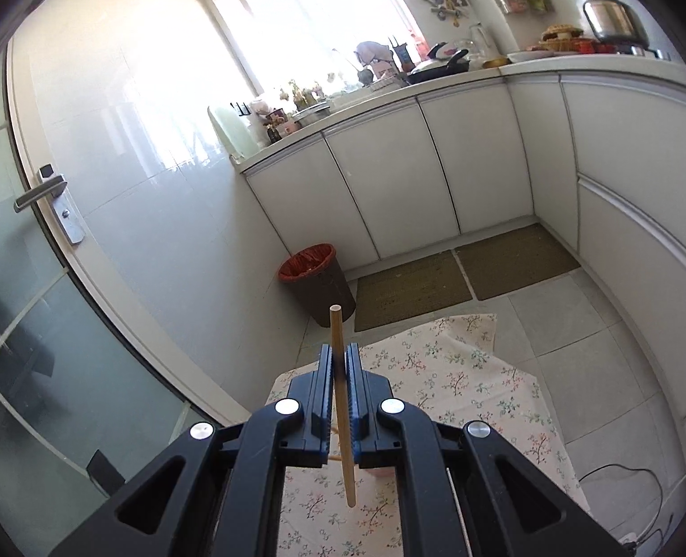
The spot at pixel [275, 296] is more remote from the camera than the spot at pixel [558, 147] by 48cm.
Depth-wise, of the spot at pixel [485, 338] and the spot at pixel [526, 253], the nearer is the spot at pixel [485, 338].
Measured point to point, the spot at pixel [137, 152] and the spot at pixel [526, 253] are 149cm apart.
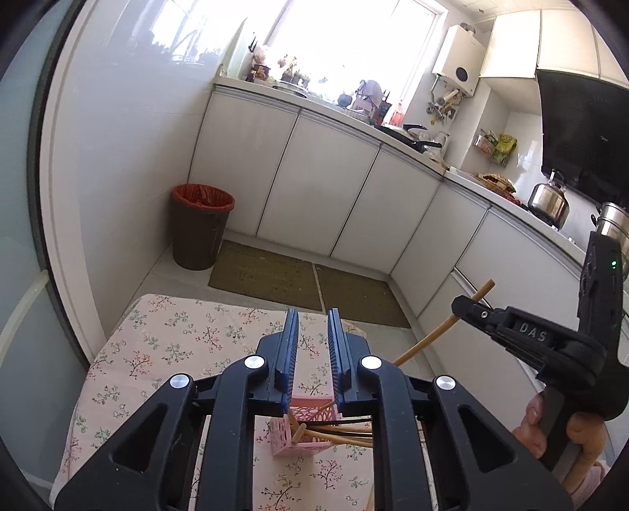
The spot at pixel [244, 290] is more remote from the camera than the spot at pixel [136, 166] by 47cm.
Depth-wise, of the spot at pixel [422, 107] and the spot at pixel [486, 209], the nearer is the spot at pixel [486, 209].
Measured point to point, the spot at pixel [447, 410] and the spot at pixel [186, 381] are 8cm apart.
